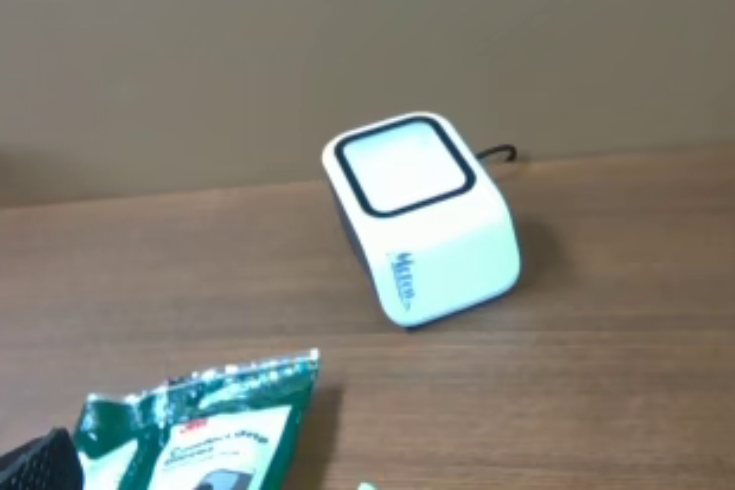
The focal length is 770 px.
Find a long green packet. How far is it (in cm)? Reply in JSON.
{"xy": [188, 443], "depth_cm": 35.6}
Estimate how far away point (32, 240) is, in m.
0.677
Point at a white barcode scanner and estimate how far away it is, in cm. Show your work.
Location: (425, 216)
Endpoints: (351, 240), (496, 187)
Apparent size = sqrt((496 - 351)^2 + (240 - 187)^2) = 154 px
Real size ≈ 9.0 cm
Distance = focal length * real size / apparent size = 770 * 9.0 / 154 = 45.0 cm
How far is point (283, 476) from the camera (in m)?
0.339
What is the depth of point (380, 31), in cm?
61.3
